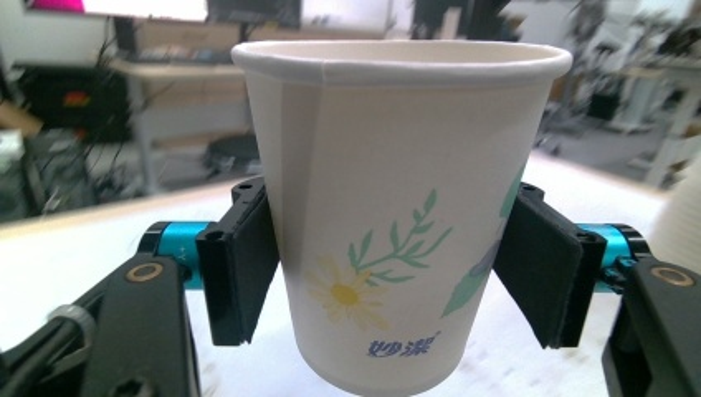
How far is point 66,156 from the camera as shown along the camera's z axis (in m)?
1.303

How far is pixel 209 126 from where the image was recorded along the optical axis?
6.167 feet

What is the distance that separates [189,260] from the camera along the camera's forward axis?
0.260ft

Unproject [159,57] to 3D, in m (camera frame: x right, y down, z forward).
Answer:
(-0.765, -0.566, 1.428)

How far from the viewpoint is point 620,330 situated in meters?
0.066

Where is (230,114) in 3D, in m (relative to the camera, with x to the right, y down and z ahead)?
(-0.649, -0.450, 1.938)

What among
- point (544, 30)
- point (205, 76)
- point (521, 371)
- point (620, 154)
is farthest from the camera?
point (544, 30)

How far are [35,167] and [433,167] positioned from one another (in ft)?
5.292

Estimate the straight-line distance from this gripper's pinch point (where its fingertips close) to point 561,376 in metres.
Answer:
0.182

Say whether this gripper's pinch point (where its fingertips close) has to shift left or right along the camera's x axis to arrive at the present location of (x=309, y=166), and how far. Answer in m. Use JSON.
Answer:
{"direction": "left", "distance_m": 0.017}

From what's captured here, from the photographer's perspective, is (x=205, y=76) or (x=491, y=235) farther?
(x=205, y=76)

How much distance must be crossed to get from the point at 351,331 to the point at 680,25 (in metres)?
4.704

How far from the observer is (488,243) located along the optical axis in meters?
0.076

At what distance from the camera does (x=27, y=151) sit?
47.52 inches

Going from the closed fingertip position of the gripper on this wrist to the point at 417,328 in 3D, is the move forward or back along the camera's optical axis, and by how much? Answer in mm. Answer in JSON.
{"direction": "back", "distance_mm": 35}

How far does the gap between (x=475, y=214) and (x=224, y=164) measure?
45.89 inches

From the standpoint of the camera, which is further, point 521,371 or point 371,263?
point 521,371

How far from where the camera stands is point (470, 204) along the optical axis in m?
0.067

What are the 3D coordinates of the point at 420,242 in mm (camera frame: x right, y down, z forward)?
(13, 8, 68)

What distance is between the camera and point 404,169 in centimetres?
6.1

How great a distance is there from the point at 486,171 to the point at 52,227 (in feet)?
1.246

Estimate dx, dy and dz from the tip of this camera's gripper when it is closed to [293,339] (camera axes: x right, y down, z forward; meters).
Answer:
(-0.045, 0.080, 0.109)

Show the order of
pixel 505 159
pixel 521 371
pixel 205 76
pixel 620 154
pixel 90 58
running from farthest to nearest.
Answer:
pixel 620 154, pixel 90 58, pixel 205 76, pixel 521 371, pixel 505 159

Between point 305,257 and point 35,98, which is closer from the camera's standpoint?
point 305,257

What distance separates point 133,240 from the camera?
305 millimetres

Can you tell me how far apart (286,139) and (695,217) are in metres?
0.299

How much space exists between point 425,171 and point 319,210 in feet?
0.071
